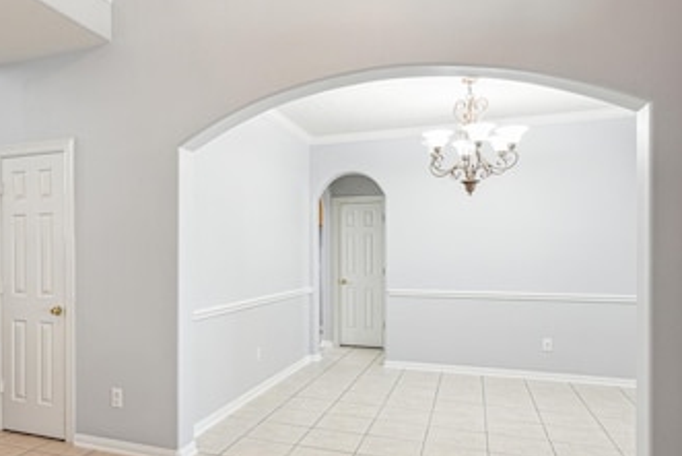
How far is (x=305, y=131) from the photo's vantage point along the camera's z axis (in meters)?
6.50

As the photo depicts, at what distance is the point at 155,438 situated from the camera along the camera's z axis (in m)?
3.24

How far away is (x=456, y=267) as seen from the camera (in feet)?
21.2

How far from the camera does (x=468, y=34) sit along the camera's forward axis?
2952 millimetres

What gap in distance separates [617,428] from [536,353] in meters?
1.60

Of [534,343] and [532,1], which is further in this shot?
[534,343]

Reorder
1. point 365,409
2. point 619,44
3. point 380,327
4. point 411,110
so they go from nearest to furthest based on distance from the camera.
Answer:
point 619,44 < point 365,409 < point 411,110 < point 380,327

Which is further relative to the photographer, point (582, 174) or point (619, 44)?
point (582, 174)

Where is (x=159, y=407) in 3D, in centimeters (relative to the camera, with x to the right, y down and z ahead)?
(-119, 118, 325)

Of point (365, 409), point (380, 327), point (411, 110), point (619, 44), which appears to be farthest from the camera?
point (380, 327)

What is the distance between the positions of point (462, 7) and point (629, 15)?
2.35ft

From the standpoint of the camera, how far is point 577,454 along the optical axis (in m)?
3.97

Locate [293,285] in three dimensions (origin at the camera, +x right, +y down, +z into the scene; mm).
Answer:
(-610, 693, 6265)

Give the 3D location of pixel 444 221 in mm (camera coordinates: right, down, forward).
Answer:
(1084, -48, 6518)

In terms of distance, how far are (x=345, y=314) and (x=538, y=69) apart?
18.4ft

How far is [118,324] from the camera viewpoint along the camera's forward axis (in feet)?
10.9

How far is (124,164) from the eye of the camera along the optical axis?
11.0ft

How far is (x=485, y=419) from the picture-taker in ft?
15.2

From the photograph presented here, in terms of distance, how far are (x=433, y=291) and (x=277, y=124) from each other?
2618 mm

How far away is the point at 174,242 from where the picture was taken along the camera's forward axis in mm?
3252

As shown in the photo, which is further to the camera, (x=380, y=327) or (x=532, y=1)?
(x=380, y=327)

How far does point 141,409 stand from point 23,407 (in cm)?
105

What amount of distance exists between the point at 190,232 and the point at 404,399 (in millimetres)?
2806
